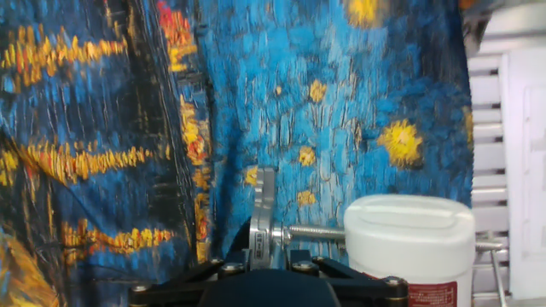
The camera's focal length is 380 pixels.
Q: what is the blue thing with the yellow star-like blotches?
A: cloth or sheet with a painting print
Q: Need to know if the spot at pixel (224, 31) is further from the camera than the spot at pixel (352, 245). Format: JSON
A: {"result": true}
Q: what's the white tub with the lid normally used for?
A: storing its contents
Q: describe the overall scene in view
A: A cloth or sheet with a painterly blue and yellow starry night print fills most of the view. A white lidded container and some metal hardware sit over it near the bottom, with black gripper parts at the lower edge. A white slatted surface shows on the right.
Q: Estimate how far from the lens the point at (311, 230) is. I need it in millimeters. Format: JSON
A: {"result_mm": 480}
